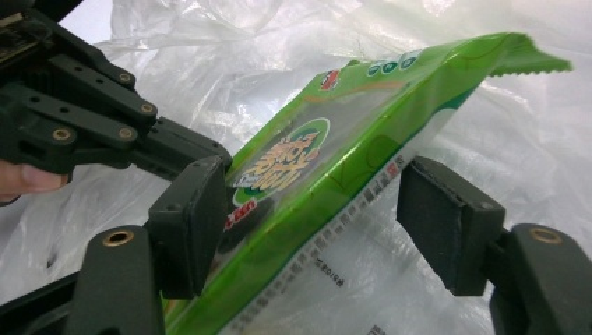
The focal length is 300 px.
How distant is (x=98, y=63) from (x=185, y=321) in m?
0.132

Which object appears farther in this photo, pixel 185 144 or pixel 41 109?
pixel 185 144

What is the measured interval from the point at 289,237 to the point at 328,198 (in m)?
0.014

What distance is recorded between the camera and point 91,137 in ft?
0.399

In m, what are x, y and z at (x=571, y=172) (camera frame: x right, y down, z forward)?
(0.113, 0.002, 0.123)

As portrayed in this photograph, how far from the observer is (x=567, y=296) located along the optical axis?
51 mm

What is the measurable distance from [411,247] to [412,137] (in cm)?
7.2

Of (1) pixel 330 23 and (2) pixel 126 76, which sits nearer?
(2) pixel 126 76

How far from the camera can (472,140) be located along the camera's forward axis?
5.57 inches

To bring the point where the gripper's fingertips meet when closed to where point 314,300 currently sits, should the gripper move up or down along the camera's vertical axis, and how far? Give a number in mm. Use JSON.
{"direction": "down", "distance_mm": 53}

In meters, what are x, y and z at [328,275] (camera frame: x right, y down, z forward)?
(0.015, 0.049, 0.137)

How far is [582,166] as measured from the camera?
12.3 cm

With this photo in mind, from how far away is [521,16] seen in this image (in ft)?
0.540

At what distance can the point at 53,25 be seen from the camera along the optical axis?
14.1cm

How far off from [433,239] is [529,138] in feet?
0.302

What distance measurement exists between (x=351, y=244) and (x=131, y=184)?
0.140 meters

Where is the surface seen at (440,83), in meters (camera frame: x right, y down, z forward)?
(0.035, -0.020, 0.073)

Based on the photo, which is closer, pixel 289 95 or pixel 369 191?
pixel 369 191

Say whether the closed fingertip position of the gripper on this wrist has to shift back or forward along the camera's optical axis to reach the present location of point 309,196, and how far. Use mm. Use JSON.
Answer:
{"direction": "back", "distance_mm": 38}

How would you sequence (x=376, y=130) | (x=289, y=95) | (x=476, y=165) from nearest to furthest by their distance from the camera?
(x=376, y=130) → (x=476, y=165) → (x=289, y=95)

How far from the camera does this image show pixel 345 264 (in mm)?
137

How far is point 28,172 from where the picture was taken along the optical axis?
0.444 ft

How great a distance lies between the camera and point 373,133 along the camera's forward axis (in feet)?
0.242

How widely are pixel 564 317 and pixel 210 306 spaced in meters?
0.073

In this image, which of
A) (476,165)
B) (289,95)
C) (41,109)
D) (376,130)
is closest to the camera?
(376,130)

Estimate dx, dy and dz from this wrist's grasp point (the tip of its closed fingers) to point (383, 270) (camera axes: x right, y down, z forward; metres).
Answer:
(0.029, 0.038, 0.018)

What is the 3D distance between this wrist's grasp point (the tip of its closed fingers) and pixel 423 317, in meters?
0.067
